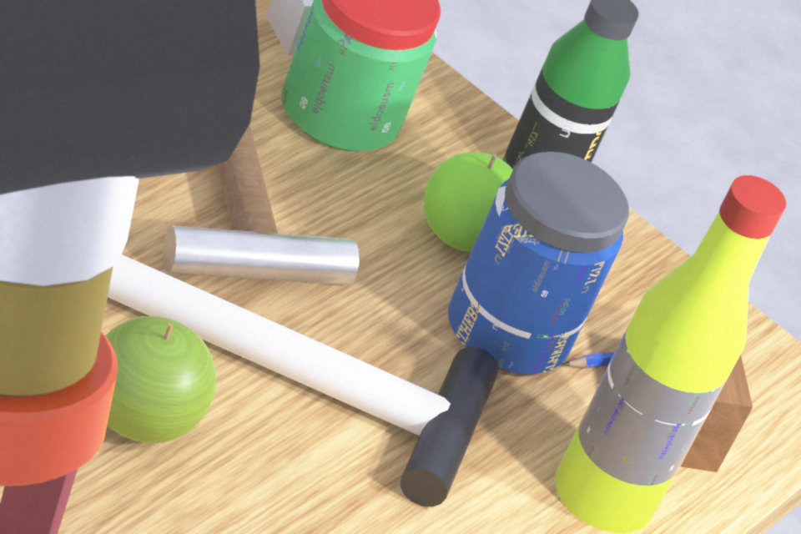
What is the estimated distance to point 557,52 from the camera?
170.3 cm

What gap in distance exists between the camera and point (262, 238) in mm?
1622

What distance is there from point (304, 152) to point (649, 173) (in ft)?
4.02

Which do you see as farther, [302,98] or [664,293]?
[302,98]

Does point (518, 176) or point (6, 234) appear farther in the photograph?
point (518, 176)

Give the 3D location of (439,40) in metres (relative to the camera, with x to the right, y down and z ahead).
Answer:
(0.041, -0.238, 2.972)

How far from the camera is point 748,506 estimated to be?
1621 millimetres

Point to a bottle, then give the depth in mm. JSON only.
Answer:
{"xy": [668, 370], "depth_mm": 1491}

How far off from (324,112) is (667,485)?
33.0 cm

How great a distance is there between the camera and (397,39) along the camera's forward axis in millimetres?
1685

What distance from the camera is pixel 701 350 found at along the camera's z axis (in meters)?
1.48

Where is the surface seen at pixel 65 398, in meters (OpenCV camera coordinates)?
(-0.114, 0.045, 0.962)

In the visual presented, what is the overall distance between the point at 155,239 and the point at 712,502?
0.35 m

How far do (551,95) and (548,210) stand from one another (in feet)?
0.50

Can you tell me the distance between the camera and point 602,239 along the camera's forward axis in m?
1.58

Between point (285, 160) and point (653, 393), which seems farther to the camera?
point (285, 160)

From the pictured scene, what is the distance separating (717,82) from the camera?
3.07 meters

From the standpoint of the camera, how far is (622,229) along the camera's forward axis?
1588 millimetres
